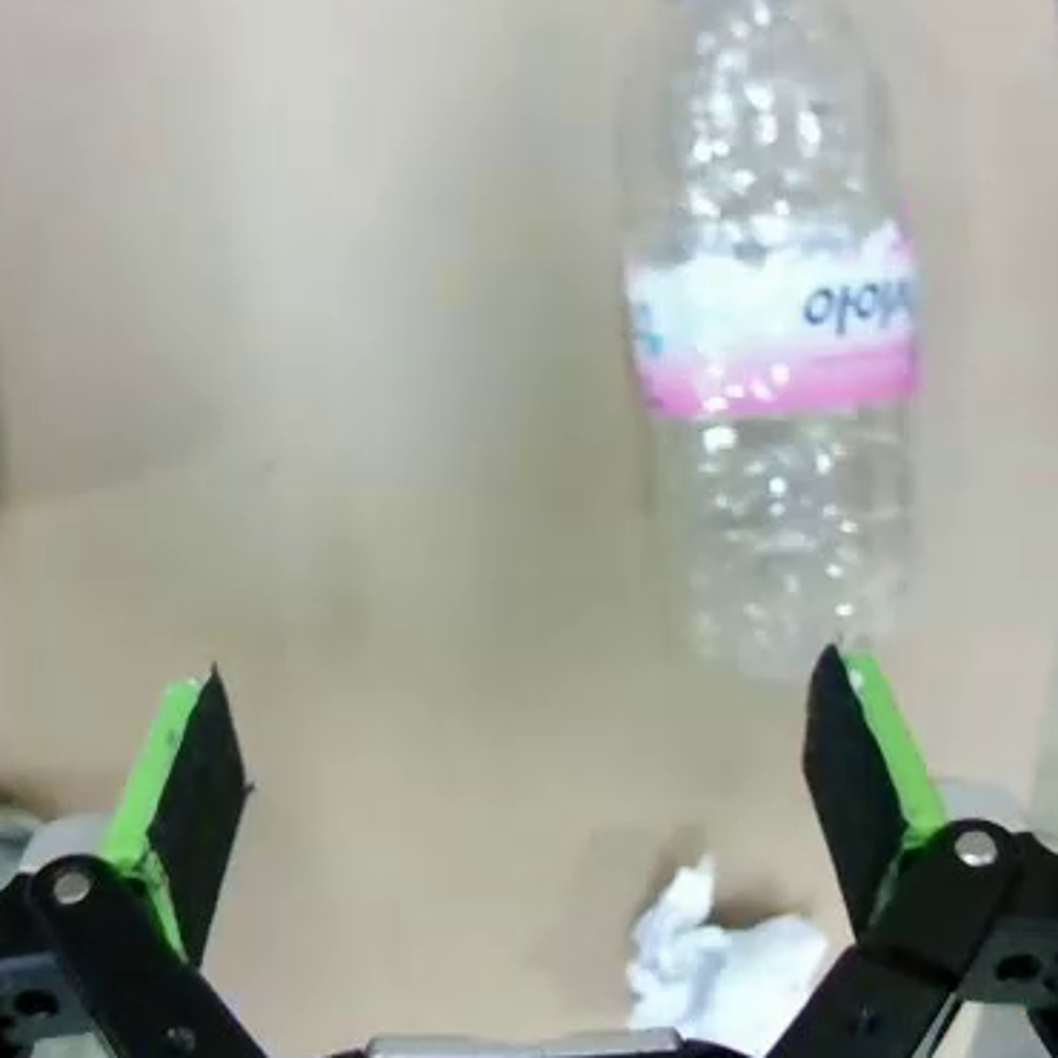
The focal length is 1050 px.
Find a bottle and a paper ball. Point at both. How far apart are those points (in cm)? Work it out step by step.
Bottle: at (770, 258), depth ≈ 18.3 cm
Paper ball: at (727, 965), depth ≈ 24.7 cm
Gap across the image ≈ 17.4 cm
Depth gap = 24.7 − 18.3 = 6.4 cm
Straight-line distance = √(gap across the image² + depth gap²) = √(17.4² + 6.4²) = 18.5 cm
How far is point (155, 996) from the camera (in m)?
0.077
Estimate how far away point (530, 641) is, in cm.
24.9
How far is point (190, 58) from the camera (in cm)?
22.0
